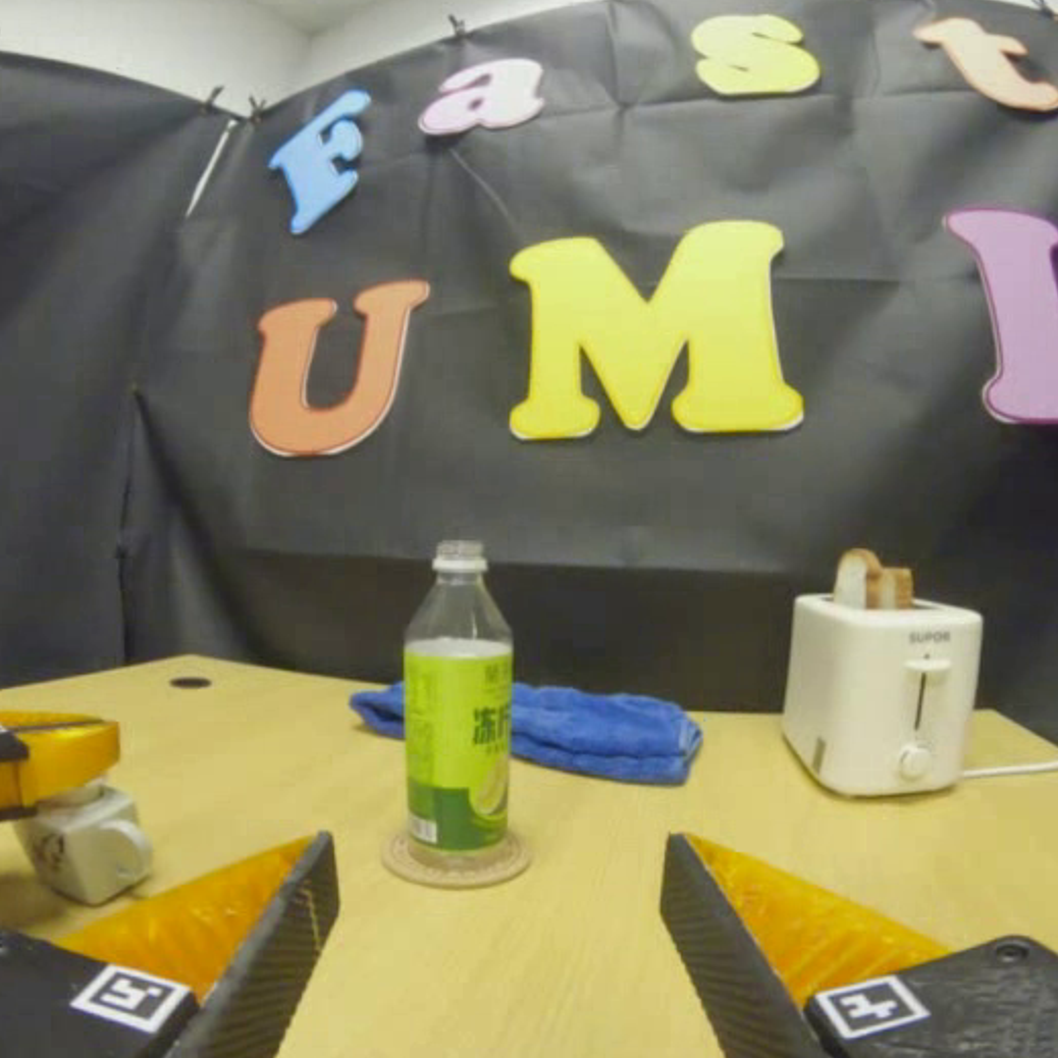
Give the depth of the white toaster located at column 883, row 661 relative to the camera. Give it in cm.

41.2 cm.

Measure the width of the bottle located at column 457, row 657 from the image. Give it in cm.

5.7 cm

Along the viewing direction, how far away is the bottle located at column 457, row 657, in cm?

It's 33.6 cm away.

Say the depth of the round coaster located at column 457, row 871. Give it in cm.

About 34.0 cm.

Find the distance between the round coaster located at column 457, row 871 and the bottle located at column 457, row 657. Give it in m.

Just about 0.148 m.

